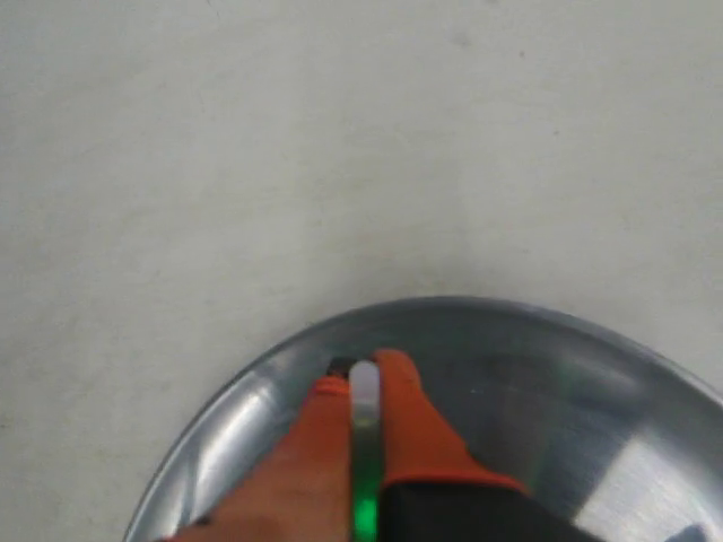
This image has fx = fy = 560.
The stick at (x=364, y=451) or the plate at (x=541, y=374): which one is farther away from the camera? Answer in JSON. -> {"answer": "plate"}
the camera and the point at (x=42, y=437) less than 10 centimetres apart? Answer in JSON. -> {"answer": false}
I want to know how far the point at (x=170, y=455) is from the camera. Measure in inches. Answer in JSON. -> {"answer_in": 9.7}
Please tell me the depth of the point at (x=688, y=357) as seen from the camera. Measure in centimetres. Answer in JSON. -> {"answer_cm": 20.1}
